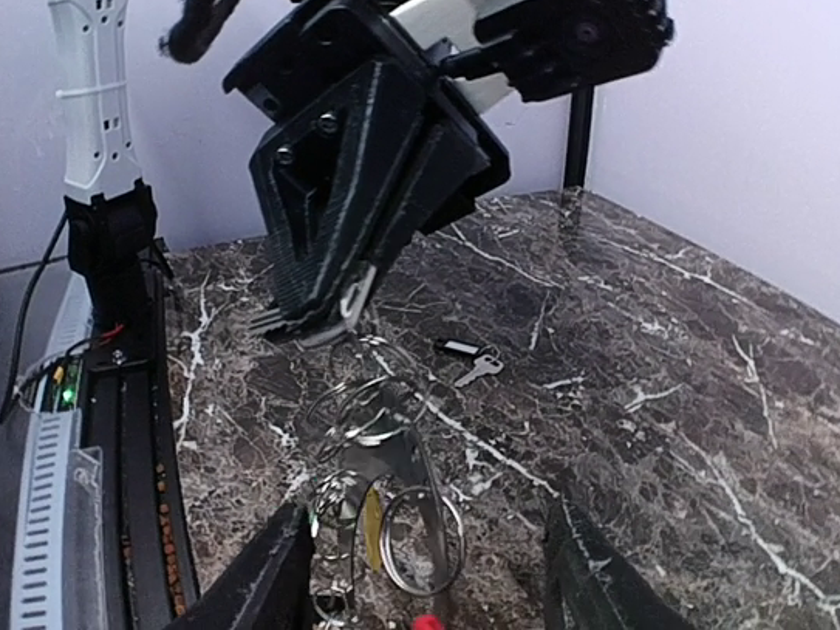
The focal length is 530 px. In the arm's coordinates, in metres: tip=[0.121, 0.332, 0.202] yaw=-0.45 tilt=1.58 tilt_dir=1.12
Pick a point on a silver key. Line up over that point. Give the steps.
Silver key: pixel (488, 366)
Going straight down, the gripper lands: below the picture
Error right in the picture ≈ 0.057 m
Error up in the picture ≈ 0.310 m
Picture right, in the arm's axes = (cos(yaw), sin(yaw)) = (cos(-0.45), sin(-0.45)) = (0.900, -0.435)
Picture up, in the arm's axes = (-sin(yaw), cos(yaw)) = (0.435, 0.900)
Move = error right × picture right + error up × picture up = 0.057 × (0.900, -0.435) + 0.310 × (0.435, 0.900) = (0.186, 0.254) m
New position = tip + move = (0.121, 0.332) + (0.186, 0.254) = (0.307, 0.586) m
Length of the move = √(0.186² + 0.254²) = 0.315 m
Lined up already (within 0.02 m)? 0.315 ≥ 0.02, so no
